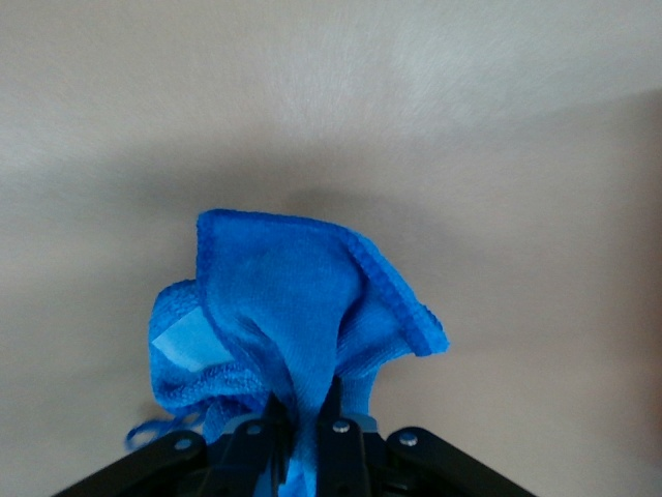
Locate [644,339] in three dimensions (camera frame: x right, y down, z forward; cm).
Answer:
(15.5, 4.4, 19.7)

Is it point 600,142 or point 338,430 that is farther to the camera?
point 600,142

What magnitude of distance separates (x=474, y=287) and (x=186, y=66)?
15.5cm

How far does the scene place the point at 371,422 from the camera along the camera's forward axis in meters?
0.129

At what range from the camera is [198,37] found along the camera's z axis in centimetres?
15.2

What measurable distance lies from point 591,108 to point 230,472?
186 mm

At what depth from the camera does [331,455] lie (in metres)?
0.099

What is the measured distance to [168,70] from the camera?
0.156 m

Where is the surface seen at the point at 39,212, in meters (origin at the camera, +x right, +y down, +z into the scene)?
(-0.126, -0.016, 0.170)

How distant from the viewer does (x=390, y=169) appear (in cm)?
16.9

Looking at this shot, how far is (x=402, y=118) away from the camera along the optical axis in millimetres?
164

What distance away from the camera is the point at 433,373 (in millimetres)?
199

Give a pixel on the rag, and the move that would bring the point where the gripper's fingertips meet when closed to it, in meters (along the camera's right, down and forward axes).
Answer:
(301, 322), offset (0.000, -0.036, -0.030)

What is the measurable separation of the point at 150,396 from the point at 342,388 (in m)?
0.110

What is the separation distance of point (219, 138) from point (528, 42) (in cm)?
12.9

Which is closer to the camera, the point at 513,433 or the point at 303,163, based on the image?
the point at 303,163

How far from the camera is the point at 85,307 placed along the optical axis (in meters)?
0.183
